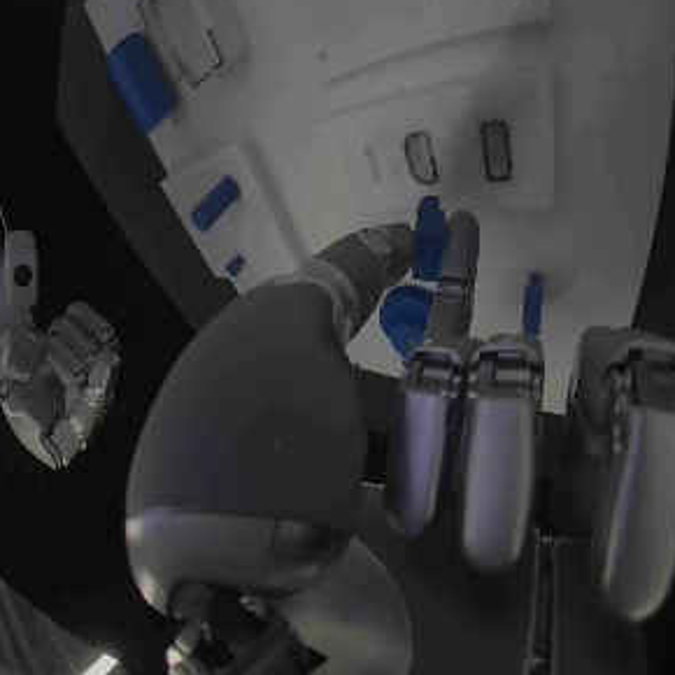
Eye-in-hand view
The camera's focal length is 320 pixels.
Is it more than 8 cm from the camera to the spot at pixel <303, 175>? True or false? True.
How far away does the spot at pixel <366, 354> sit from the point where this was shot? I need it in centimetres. 30.4 cm.
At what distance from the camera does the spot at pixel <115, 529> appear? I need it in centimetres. 93.4 cm.
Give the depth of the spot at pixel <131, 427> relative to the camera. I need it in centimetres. 93.7 cm.
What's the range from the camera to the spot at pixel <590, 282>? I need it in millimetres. 132 mm.
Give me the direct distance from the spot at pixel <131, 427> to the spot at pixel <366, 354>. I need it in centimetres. 99.0 cm.
